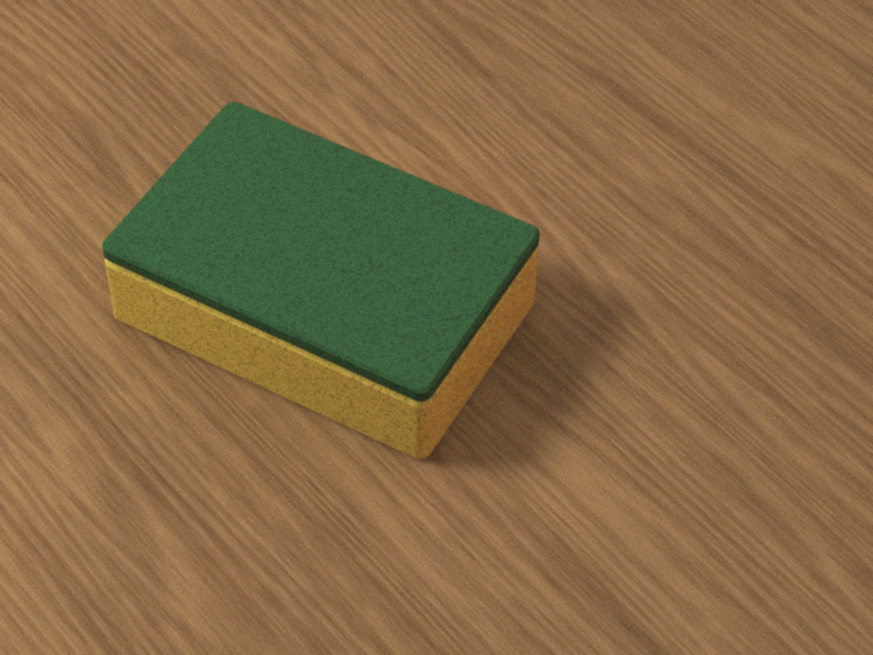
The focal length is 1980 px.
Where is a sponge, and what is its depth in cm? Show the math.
Pixel: (324, 276)
Opposite edges: (148, 190), (499, 353)
Apparent span = sqrt((499 - 148)**2 + (353 - 190)**2) = 387 px
Real span ~ 12.0 cm
Depth = focal length * real span / apparent span = 1980 * 12.0 / 387 = 61.4 cm
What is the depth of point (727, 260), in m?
0.649
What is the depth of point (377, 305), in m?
0.588
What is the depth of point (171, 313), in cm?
60.7
